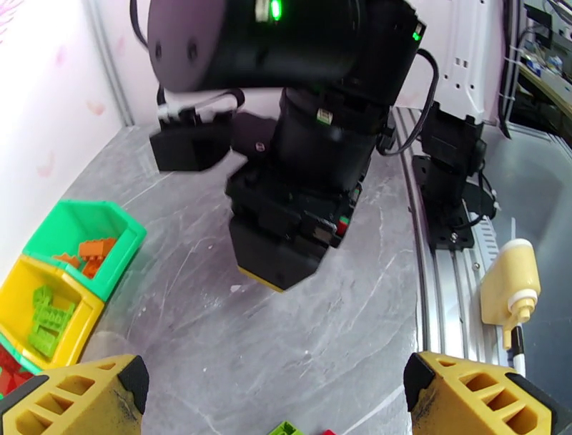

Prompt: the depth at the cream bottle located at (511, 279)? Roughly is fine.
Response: 22 cm

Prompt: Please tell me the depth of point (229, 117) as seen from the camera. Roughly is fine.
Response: 17 cm

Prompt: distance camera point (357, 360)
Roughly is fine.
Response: 27 cm

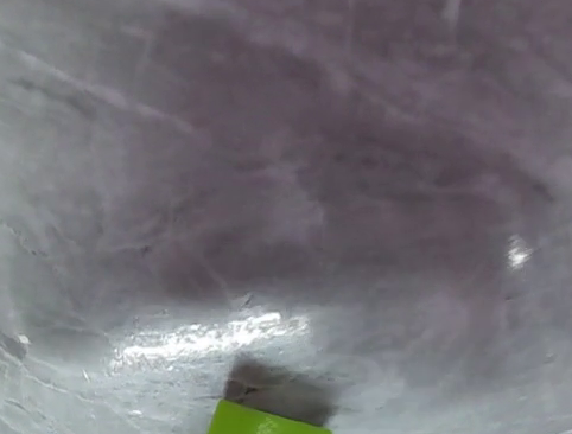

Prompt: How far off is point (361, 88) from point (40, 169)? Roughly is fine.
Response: 8 cm

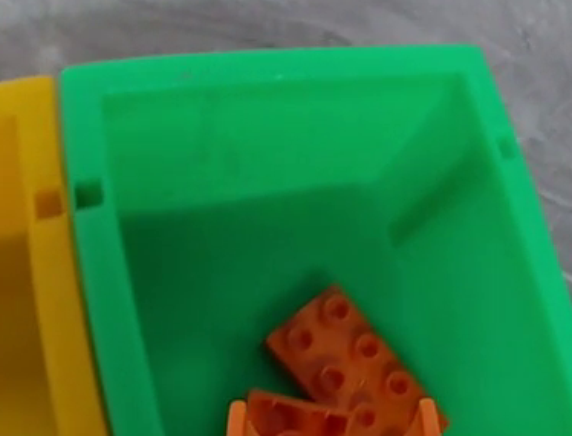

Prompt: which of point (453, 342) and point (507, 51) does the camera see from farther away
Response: point (507, 51)

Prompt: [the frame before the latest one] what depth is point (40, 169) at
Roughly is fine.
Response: 12 cm

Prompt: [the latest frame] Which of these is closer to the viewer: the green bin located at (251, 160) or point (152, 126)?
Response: point (152, 126)

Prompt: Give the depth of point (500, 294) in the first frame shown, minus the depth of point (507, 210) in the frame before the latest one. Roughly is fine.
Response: 12 cm

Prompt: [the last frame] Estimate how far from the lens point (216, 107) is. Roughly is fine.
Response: 17 cm

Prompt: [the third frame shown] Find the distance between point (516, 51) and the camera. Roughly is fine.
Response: 29 cm

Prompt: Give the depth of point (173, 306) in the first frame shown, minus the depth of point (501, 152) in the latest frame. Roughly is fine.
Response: 16 cm

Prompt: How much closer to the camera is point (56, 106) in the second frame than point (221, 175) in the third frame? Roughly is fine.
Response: 9 cm

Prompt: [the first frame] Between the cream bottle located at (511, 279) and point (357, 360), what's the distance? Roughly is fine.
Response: 18 cm

